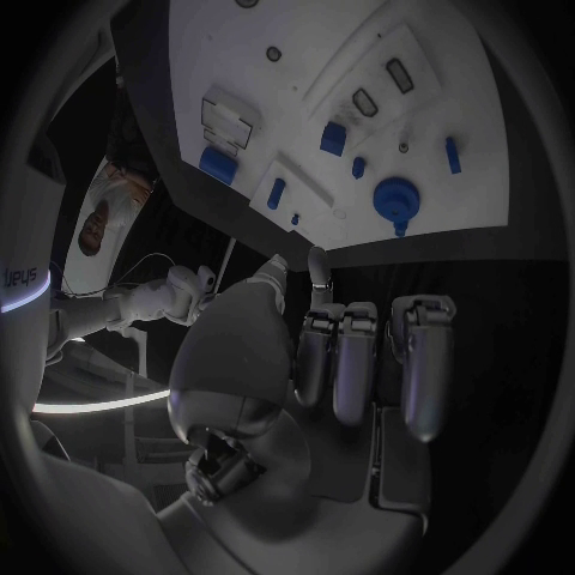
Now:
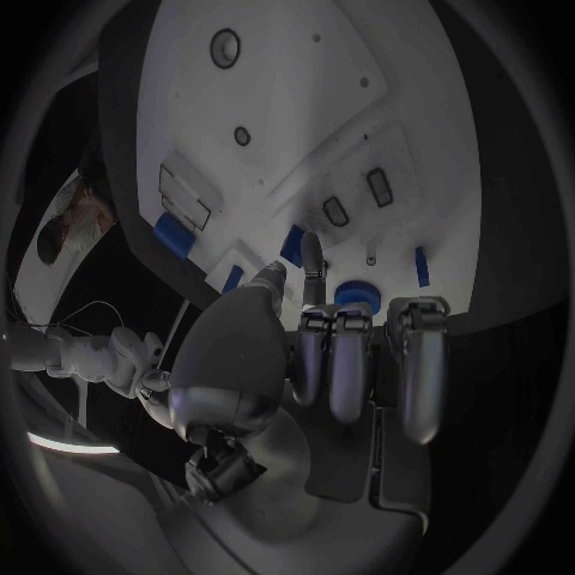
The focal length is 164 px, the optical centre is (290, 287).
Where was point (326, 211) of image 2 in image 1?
[356, 103]
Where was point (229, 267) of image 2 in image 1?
[271, 182]
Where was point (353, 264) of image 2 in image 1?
[388, 157]
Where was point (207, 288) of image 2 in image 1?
[251, 213]
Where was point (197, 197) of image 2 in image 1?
[238, 117]
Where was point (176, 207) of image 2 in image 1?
[218, 136]
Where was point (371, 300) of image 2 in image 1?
[410, 196]
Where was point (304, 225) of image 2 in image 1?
[338, 120]
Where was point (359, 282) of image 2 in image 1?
[396, 178]
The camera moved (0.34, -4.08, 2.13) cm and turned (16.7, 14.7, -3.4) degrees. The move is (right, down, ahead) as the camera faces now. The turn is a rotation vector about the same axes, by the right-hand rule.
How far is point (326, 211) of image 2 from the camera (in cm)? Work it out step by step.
Match in image 1: (356, 103)
Lens distortion: too large to triangulate
Depth ≈ 12.4 cm
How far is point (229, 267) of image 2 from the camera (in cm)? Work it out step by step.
Match in image 1: (271, 182)
Lens distortion: too large to triangulate
Depth ≈ 23.2 cm
